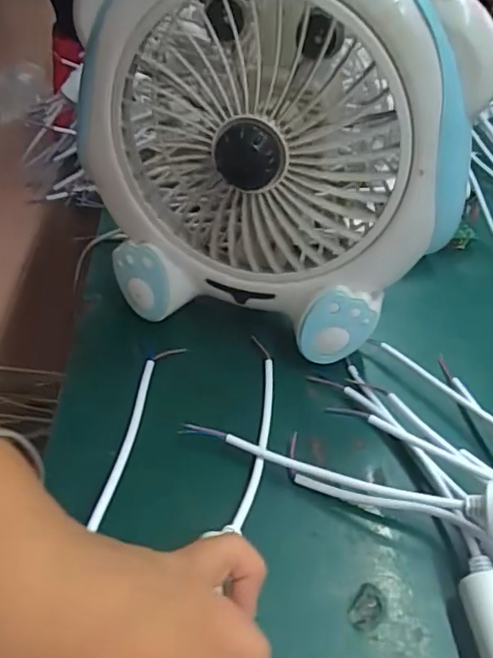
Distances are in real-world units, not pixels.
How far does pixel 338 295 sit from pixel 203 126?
0.14 meters

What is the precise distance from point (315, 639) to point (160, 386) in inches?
6.98

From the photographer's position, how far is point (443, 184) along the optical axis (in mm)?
323

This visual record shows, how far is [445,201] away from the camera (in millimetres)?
335

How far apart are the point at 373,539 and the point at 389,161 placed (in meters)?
0.21

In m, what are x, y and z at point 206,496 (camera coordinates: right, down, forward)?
(-0.022, 0.096, 0.336)

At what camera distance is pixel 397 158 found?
0.31 m

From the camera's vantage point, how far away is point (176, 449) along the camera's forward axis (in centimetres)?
34.6

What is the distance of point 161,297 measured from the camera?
0.41m

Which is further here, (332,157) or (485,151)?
(485,151)

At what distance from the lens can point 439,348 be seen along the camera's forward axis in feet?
1.40

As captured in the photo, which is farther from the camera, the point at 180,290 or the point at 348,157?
the point at 180,290

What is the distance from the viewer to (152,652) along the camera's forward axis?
196 millimetres

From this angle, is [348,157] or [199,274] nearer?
[348,157]

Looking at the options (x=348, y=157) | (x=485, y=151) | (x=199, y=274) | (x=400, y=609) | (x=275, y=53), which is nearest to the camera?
(x=400, y=609)

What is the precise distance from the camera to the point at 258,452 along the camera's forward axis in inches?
13.31

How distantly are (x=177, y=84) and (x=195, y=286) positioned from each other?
141 mm

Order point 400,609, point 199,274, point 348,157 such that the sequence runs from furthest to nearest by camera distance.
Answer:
point 199,274, point 348,157, point 400,609

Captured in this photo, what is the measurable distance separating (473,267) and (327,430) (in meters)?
0.24

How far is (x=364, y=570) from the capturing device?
0.984 feet

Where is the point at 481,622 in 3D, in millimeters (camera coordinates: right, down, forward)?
(108, 134, 263)

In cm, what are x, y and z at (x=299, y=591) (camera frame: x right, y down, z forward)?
(2.7, 13.1, 29.2)
